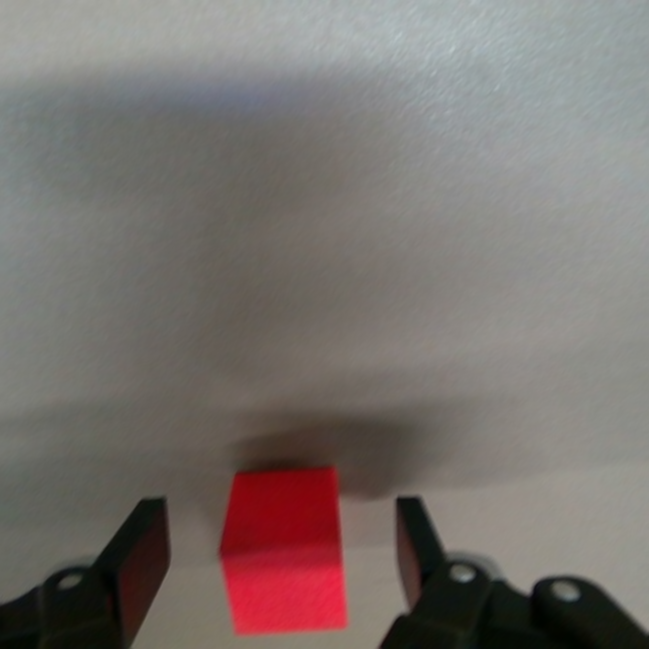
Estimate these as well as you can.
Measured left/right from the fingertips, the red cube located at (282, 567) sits one millimetre right.
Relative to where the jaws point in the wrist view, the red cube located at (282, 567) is eight millimetres down.
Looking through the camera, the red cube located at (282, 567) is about one hundred fifty millimetres away.
